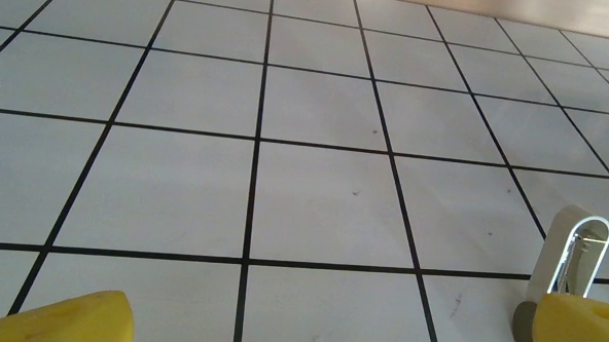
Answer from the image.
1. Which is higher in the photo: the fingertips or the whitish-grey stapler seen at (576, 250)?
In the photo, the whitish-grey stapler seen at (576, 250) appears higher than the fingertips.
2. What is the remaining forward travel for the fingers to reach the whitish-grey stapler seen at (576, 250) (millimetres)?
That'd be 92 millimetres.
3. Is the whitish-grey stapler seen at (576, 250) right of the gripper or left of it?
I'm going with right.
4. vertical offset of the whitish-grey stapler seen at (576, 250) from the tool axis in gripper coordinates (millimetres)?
It's 54 millimetres down in the gripper's frame.
